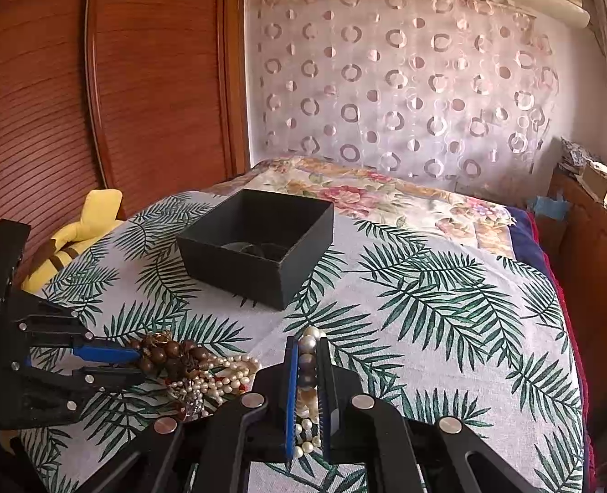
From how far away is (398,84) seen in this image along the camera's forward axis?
1665 mm

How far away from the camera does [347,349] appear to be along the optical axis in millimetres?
216

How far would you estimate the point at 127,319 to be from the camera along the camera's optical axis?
0.809 feet

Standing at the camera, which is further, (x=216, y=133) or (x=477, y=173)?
(x=477, y=173)

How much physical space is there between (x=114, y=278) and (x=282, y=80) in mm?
2171

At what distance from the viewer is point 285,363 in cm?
9.5

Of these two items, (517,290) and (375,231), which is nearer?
(517,290)

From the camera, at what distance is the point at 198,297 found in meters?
0.273

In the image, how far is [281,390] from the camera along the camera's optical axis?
0.264ft

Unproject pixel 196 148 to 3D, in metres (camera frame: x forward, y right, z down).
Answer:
(1.194, -0.496, -0.467)

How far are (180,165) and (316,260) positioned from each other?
107.3 centimetres

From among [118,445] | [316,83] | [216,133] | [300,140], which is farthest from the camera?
[300,140]

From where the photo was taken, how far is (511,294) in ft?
0.850

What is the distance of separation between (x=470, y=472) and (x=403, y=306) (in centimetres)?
22.1

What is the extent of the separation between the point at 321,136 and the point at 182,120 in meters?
1.284

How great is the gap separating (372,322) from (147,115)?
110.6 centimetres

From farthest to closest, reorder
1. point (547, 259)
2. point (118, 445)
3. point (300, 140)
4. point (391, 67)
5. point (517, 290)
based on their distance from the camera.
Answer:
point (300, 140) > point (391, 67) > point (547, 259) > point (517, 290) > point (118, 445)

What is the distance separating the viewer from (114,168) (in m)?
0.818

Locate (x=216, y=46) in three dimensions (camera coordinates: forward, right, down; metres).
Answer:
(1.061, -0.418, -0.984)

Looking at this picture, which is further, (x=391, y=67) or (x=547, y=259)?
(x=391, y=67)

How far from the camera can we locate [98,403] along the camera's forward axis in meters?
0.162

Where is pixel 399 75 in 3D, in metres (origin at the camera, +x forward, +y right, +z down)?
(1.626, 0.657, -1.223)

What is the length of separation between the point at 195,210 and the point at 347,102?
1834 mm
